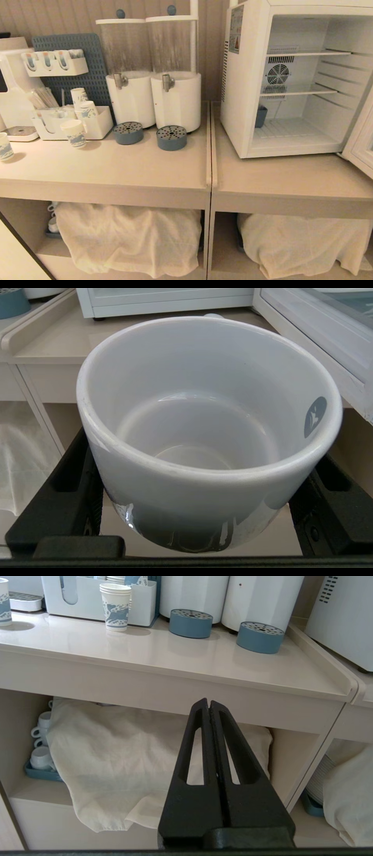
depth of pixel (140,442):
127 mm
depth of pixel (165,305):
504 mm
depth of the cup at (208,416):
137 mm
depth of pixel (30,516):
66 mm
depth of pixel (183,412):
137 mm
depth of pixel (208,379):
130 mm
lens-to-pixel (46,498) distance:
72 mm
